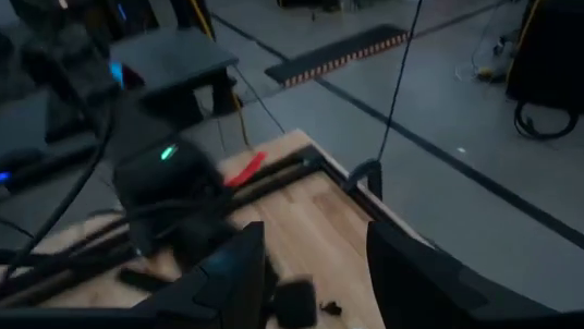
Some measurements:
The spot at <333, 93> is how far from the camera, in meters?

The depth is 2.893 m.

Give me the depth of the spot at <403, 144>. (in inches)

Its depth is about 87.7 in.

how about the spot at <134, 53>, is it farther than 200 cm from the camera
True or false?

false

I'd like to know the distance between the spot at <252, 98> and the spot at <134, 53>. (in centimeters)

183.7 cm

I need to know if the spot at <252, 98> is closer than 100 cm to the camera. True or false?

false

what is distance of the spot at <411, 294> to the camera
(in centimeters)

The depth is 7.7 cm.

